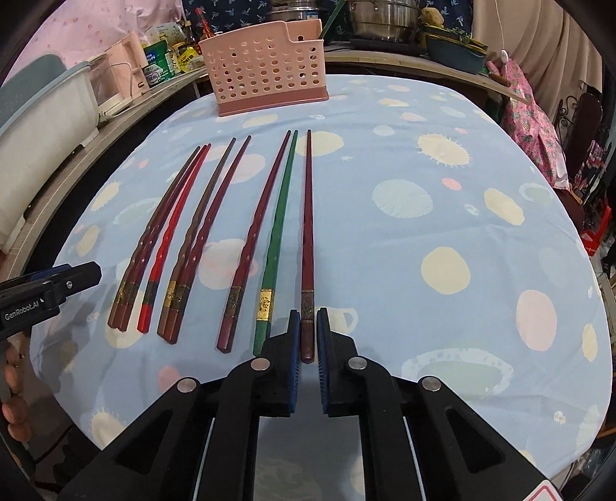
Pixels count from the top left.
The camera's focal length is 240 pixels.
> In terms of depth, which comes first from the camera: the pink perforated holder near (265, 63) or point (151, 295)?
point (151, 295)
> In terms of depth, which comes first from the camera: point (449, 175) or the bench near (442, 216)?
bench near (442, 216)
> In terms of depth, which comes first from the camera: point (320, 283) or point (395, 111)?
point (320, 283)
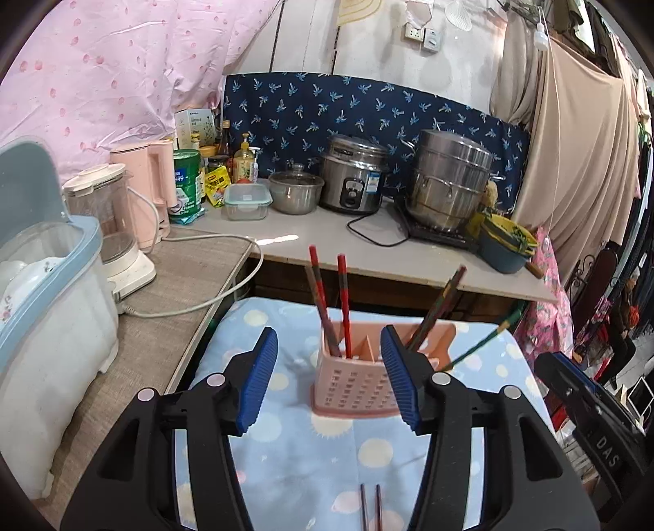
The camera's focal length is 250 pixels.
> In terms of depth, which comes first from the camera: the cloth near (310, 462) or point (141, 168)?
cloth near (310, 462)
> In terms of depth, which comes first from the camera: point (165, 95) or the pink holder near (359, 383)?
pink holder near (359, 383)
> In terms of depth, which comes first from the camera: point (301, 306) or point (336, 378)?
point (336, 378)
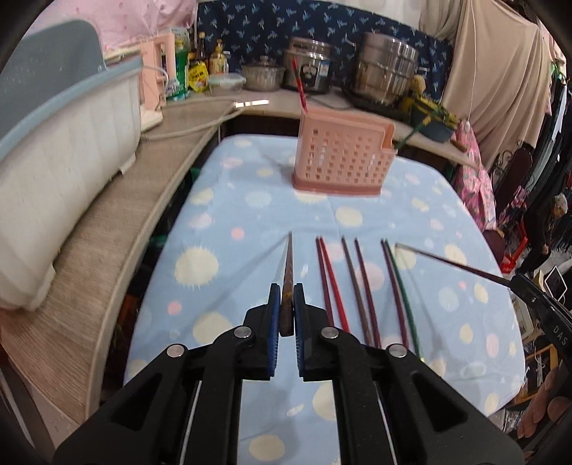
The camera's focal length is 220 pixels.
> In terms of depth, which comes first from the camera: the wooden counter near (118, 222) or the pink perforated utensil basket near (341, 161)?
wooden counter
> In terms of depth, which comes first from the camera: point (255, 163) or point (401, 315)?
point (401, 315)
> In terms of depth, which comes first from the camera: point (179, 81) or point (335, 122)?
point (335, 122)
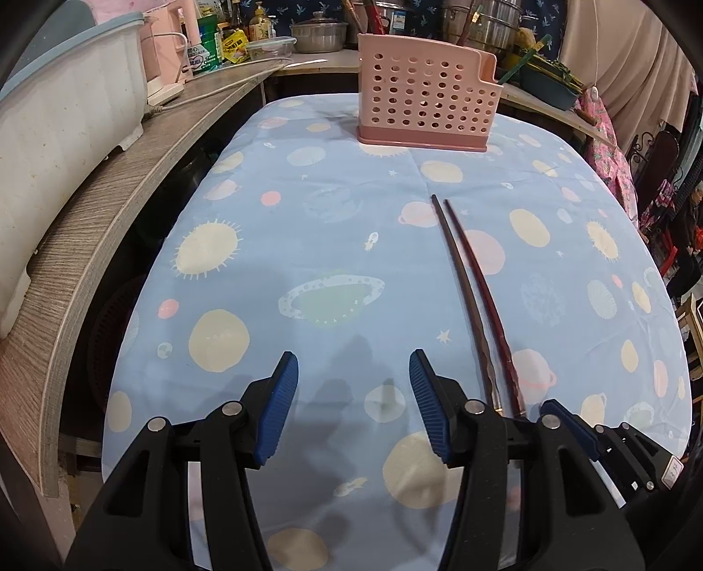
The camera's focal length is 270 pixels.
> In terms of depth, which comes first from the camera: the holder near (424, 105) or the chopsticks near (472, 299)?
chopsticks
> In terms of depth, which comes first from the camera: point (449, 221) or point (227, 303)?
point (227, 303)
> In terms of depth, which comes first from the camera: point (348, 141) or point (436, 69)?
point (436, 69)
